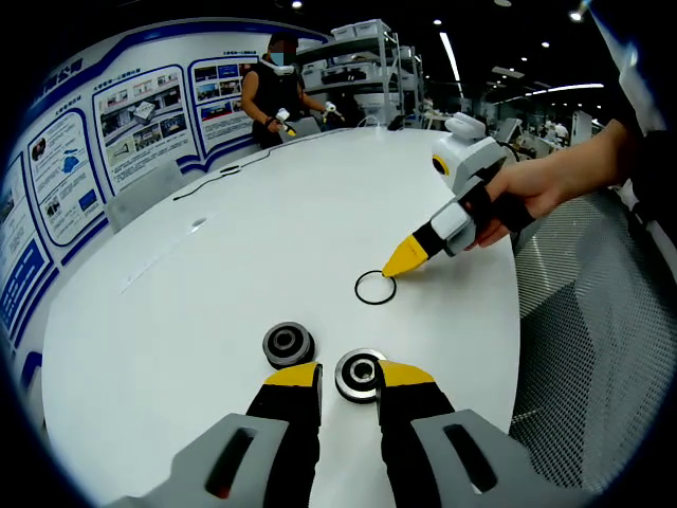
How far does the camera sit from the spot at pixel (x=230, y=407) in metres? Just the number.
0.141

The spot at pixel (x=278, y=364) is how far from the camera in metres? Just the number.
0.160

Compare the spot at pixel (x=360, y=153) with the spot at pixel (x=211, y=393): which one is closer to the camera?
spot at pixel (x=211, y=393)

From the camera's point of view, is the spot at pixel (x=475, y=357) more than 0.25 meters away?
No

